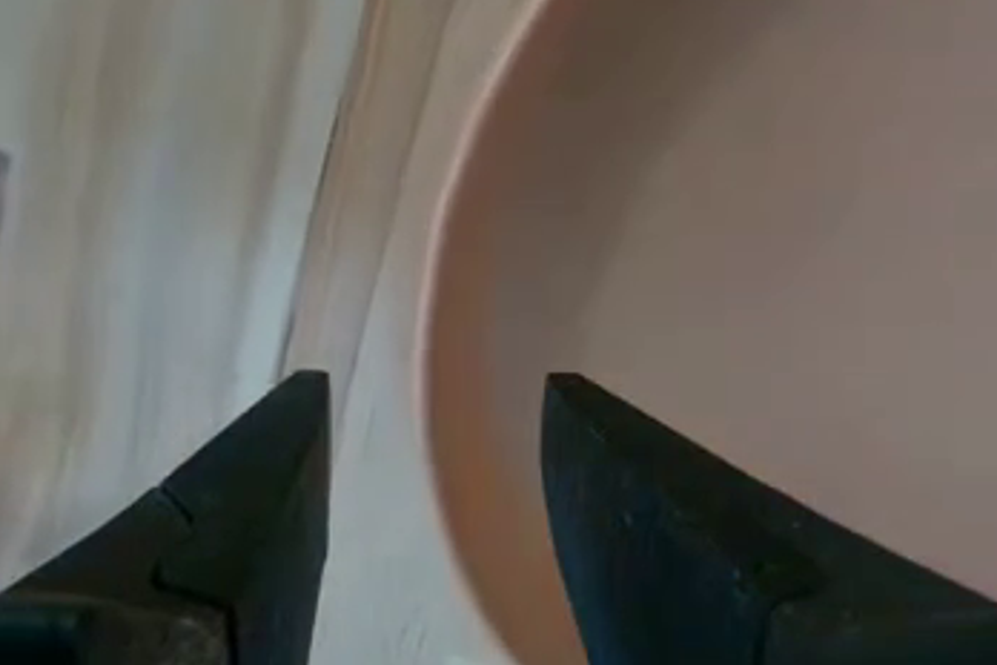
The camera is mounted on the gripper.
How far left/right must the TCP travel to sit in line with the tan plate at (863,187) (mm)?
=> right by 69 mm
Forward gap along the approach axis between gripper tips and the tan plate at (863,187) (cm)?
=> 5 cm
